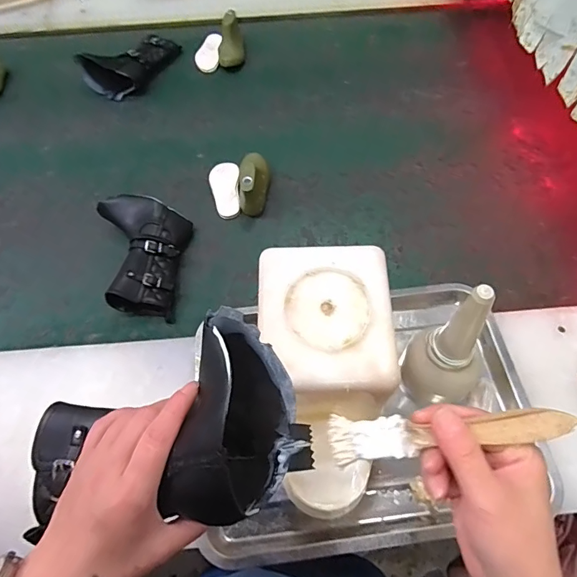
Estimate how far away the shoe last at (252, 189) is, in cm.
74.2
